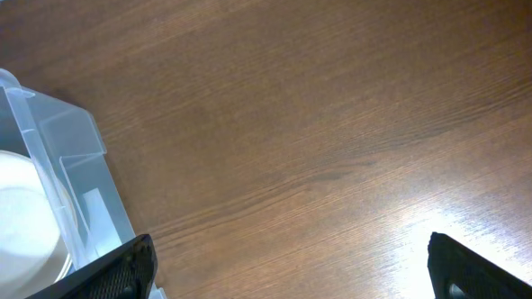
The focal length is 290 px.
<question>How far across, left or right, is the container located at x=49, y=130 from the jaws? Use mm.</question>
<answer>Left 252 millimeters.</answer>
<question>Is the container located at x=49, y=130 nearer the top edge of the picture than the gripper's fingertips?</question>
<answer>Yes.</answer>
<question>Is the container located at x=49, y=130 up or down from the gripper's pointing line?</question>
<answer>Down.</answer>
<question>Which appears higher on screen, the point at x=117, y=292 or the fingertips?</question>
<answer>The fingertips.</answer>
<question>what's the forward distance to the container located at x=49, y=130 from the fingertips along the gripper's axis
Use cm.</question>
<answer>Approximately 21.1 centimeters.</answer>
